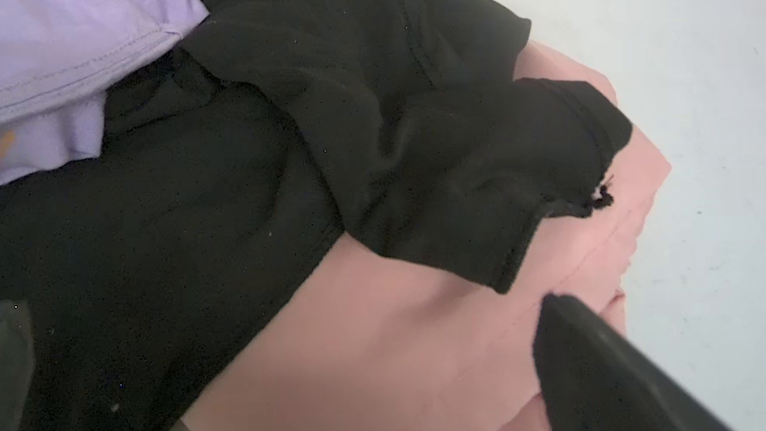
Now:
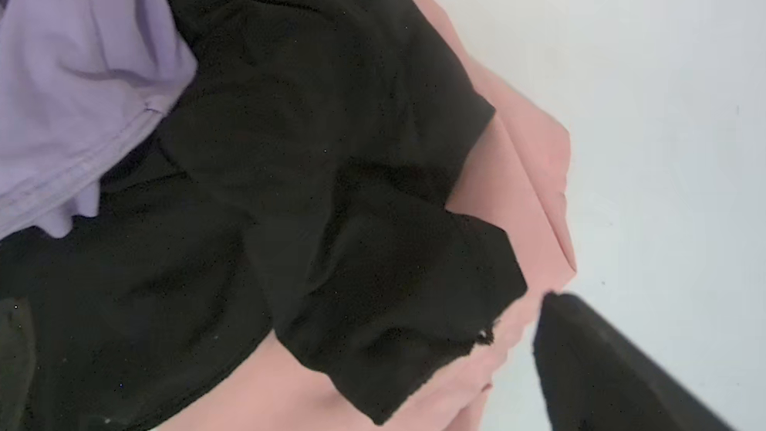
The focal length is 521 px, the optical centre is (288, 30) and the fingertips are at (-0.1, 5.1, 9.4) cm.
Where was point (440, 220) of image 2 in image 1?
[512, 85]
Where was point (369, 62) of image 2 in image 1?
out of view
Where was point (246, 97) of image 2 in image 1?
[273, 3]
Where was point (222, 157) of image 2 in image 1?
[253, 49]
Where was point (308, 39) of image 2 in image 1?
out of view
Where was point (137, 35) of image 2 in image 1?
out of view
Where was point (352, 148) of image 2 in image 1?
[390, 80]
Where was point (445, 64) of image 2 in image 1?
out of view
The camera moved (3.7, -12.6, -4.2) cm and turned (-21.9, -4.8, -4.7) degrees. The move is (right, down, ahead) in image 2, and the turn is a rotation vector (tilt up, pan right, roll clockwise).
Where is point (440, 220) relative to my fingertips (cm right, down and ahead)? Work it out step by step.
In image 1: (512, 85)
Lens distortion: small
With the camera's turn undone = (512, 85) rotated by (21.9, 4.8, 4.7) degrees = (576, -98)
Shift in y = -98 - 220 = -318 px
Pixels from centre = -98 - 30 = -128 px
Depth = (focal length · move down - pixels from centre · move ahead) / shift = (521 · (-12.6) - (-128) · (-4.2)) / (-318) = (-6564.6 - 537.6) / (-318) = -7102.2 / (-318) = 22.3 cm
Right of the camera ≈ 6.5 cm
Down from the camera ≈ 7.6 cm
From the fingertips = (right, down, depth) - fingertips = (6.5, 7.6, 22.3) - (-0.1, 5.1, 9.4) = (6.6, 2.5, 12.9) cm
Is that point where the fingertips would close? no
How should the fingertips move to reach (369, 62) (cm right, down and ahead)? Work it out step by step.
In image 1: out of view, so can't triangulate
Depth by eye ≈ 28.2 cm
Right of the camera = (x - centre x) · depth / focal length = (369 - 288) · 28.2 / 521 = 4.4 cm
Down from the camera = (y - centre y) · depth / focal length = (62 - 30) · 28.2 / 521 = 1.7 cm
From the fingertips = (right, down, depth) - fingertips = (4.4, 1.7, 28.2) - (-0.1, 5.1, 9.4) = (4.5, -3.4, 18.8) cm
Is that point where the fingertips would close? no
